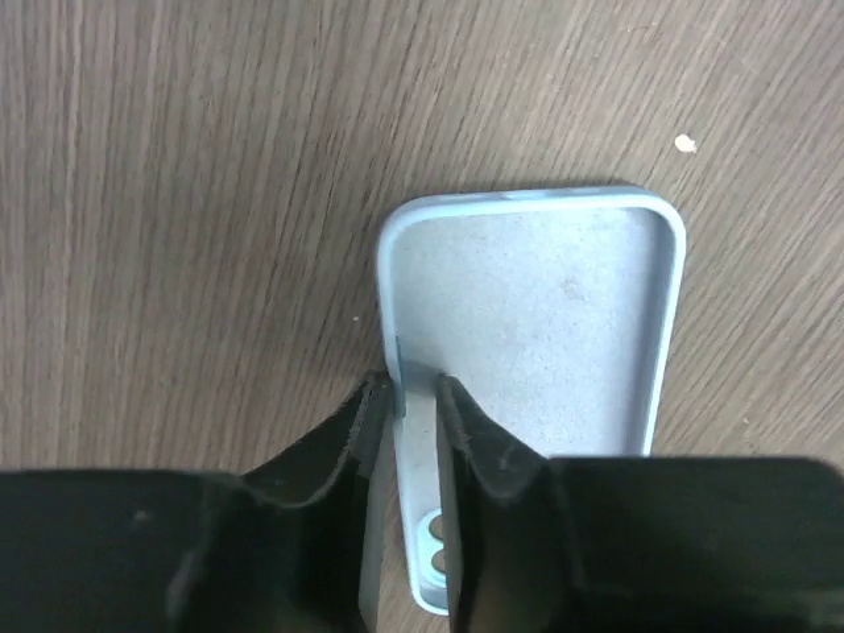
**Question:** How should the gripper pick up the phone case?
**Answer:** Pinch one of its raised side walls gently between the jaws and lift slowly so it doesn't bend or slip.

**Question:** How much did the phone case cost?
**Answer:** Can't tell from the photo.

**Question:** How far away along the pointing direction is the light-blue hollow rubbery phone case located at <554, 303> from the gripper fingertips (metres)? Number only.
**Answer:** 0.012

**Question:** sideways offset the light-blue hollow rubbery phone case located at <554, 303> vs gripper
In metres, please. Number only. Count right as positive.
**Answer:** +0.039

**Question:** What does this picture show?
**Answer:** A black two-jawed gripper is at the left edge of a light-blue phone case lying open side up on a brown wood-grain surface.

